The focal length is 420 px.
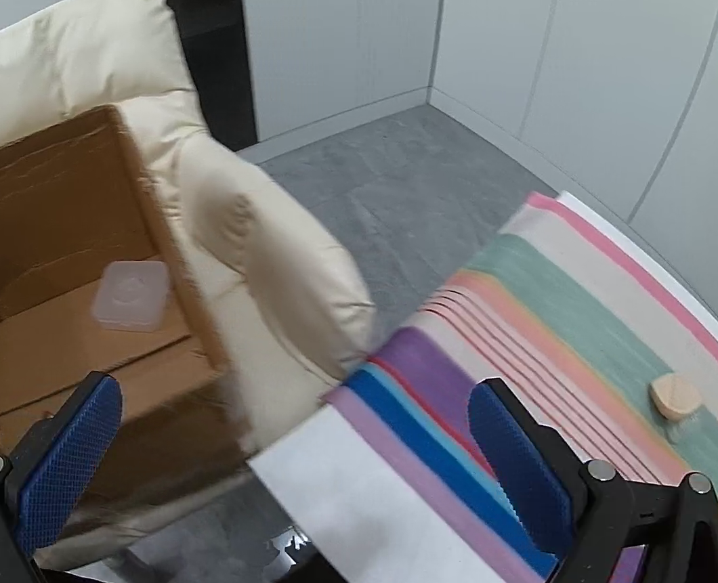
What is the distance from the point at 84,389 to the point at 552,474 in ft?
0.362

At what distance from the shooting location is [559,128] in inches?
44.87

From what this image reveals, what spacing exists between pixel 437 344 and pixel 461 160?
108.6cm

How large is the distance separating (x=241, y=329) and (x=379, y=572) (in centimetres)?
28.6

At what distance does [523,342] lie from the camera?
1.317ft

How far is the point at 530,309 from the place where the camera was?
42.5 centimetres

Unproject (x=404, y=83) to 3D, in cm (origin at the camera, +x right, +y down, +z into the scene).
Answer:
(18.6, -74.8, 138.7)

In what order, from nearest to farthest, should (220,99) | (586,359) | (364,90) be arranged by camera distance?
(586,359) → (220,99) → (364,90)

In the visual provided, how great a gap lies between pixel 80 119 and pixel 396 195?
98.1 centimetres

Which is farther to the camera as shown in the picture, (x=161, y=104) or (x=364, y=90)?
(x=364, y=90)

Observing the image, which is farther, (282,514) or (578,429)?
(282,514)

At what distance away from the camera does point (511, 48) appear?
3.641 feet

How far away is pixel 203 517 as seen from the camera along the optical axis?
0.656m

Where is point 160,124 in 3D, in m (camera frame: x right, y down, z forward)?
(-0.243, -0.209, 0.449)

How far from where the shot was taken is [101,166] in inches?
13.58

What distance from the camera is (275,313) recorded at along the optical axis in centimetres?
42.1

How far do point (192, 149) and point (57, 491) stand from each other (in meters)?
0.462

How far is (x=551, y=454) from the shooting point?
7.9 centimetres

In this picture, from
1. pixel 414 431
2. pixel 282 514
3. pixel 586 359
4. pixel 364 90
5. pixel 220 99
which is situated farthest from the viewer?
pixel 364 90

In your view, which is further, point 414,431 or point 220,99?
point 220,99

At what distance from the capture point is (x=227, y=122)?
3.489 feet

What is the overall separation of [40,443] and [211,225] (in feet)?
1.342

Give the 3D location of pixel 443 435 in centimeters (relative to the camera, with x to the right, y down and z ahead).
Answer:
(7.5, 12.4, 34.2)
